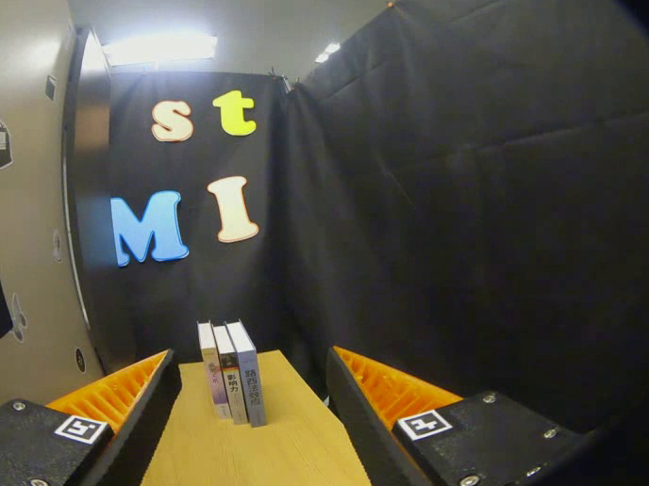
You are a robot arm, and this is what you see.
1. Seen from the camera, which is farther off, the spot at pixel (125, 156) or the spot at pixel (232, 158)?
That would be the spot at pixel (232, 158).
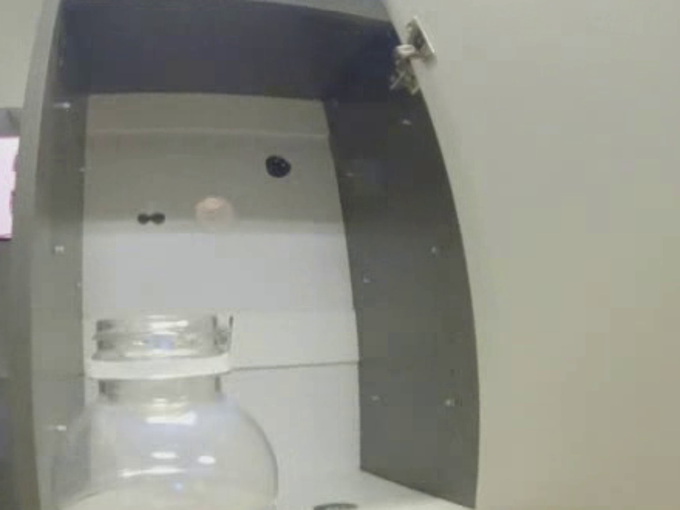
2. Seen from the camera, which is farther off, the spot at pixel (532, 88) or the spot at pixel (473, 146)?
That would be the spot at pixel (473, 146).
